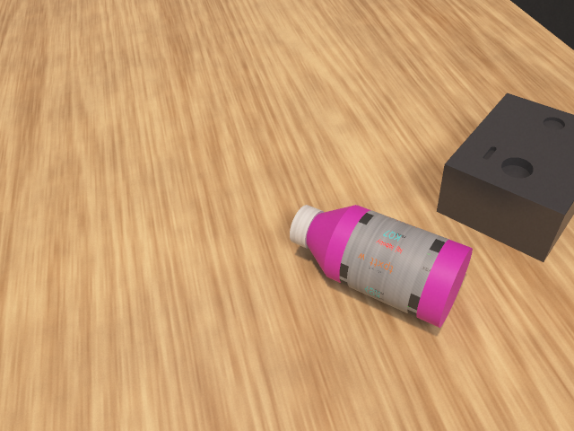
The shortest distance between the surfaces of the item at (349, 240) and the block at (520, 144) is 5 cm.
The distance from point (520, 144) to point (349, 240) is 15 cm.
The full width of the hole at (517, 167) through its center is 2 cm.
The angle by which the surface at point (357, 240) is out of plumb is 65°.
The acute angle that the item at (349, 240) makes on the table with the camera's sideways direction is 32°.
